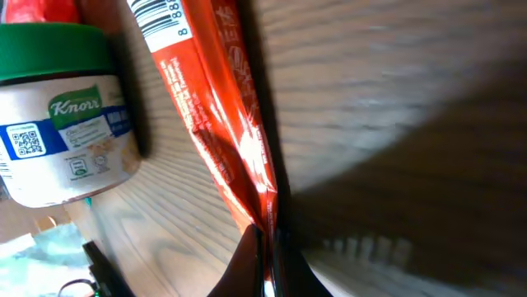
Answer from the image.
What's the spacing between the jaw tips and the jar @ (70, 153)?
10.1 centimeters.
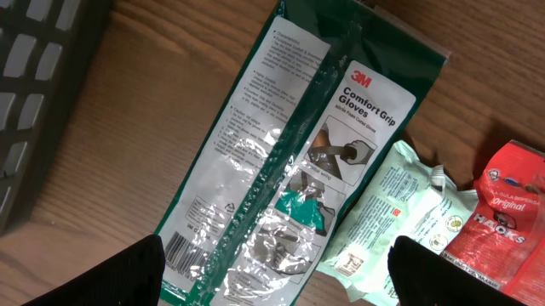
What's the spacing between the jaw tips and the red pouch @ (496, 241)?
20.4 centimeters.
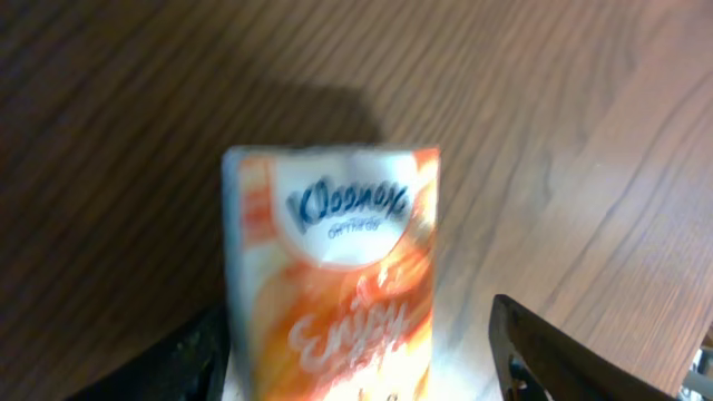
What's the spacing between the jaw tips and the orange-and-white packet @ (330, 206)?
3.8 centimeters.
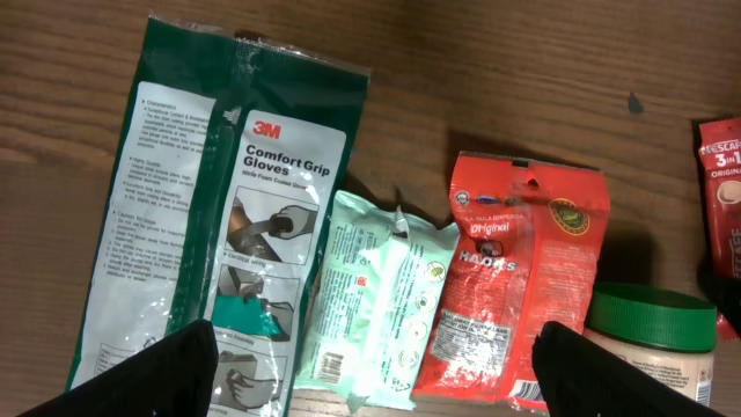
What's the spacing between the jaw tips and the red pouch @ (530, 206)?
17.2 centimeters.
